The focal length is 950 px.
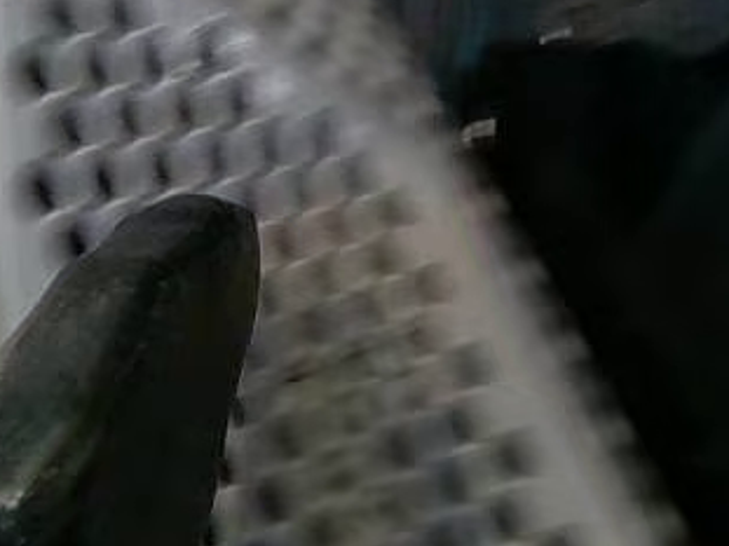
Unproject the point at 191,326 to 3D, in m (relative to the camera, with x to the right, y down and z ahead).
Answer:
(-0.014, 0.004, 0.078)

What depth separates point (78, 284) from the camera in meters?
0.07

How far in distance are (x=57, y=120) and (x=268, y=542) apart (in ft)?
0.22

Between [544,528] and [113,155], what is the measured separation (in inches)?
3.21

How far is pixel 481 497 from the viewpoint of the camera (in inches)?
5.34

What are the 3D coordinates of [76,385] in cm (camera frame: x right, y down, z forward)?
(-1.9, 0.7, 6.5)

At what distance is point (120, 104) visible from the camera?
143 millimetres

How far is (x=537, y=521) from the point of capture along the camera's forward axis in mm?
136

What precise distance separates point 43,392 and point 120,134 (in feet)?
0.27

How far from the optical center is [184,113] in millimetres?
144

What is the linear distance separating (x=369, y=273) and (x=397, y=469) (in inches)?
1.16

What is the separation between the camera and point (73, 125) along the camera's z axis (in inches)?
5.52

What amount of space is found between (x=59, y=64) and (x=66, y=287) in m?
0.08

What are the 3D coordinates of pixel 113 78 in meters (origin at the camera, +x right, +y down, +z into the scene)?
(-0.038, -0.030, 0.144)

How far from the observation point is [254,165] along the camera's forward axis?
0.14 metres

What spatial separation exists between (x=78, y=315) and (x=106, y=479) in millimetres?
13

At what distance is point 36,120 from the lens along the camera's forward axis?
0.459 feet

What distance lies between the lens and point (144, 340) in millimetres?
69
